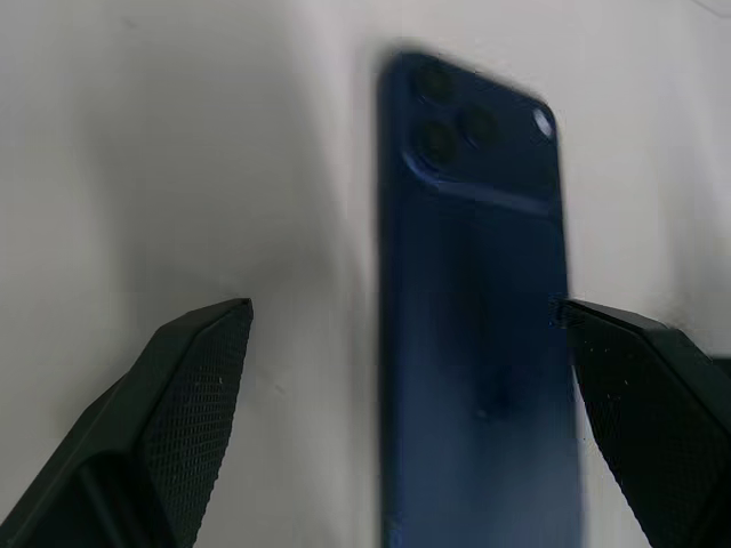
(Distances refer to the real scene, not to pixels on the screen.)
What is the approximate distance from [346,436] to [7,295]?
0.076 m

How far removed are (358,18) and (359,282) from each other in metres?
0.077

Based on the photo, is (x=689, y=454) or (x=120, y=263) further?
(x=120, y=263)

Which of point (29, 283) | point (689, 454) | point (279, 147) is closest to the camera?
point (689, 454)

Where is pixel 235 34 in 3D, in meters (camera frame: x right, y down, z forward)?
(-0.032, -0.060, 0.111)

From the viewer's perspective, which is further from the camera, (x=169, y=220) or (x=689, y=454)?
(x=169, y=220)

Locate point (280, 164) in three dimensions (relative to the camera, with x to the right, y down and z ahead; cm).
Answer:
(-2.1, -2.8, 11.2)

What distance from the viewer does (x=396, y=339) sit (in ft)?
0.394

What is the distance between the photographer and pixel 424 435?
11.9cm

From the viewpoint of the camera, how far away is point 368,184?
0.123 m

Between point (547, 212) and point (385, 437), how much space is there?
95 millimetres

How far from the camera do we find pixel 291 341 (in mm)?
106

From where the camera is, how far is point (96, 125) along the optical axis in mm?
92

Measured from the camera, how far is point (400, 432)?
0.116 meters

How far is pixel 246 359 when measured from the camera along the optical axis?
100 mm

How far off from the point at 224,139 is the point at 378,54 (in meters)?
0.055

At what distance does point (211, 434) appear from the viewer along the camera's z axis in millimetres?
75
